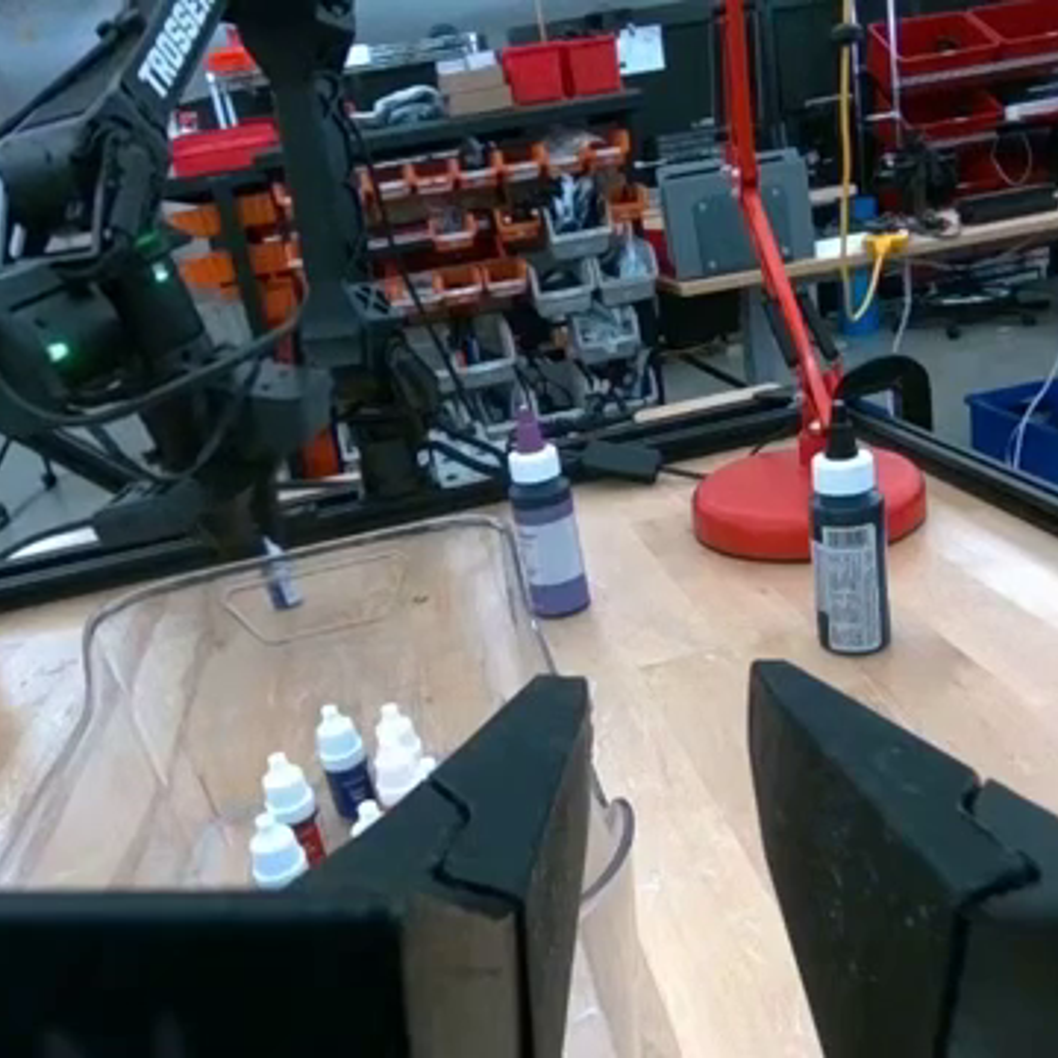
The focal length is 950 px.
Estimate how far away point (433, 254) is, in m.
2.16
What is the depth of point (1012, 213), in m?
2.38
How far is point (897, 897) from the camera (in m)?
0.07
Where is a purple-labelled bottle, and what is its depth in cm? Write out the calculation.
Pixel: (536, 486)
Edge pixels: (525, 406), (561, 615)
Size in pixels = sqrt((561 - 525)**2 + (615 - 406)**2) = 212 px
True size ~ 12.1 cm
Depth = focal length * true size / size in pixels = 950 * 12.1 / 212 = 54.2 cm
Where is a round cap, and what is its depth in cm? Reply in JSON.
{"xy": [274, 850], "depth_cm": 32.6}
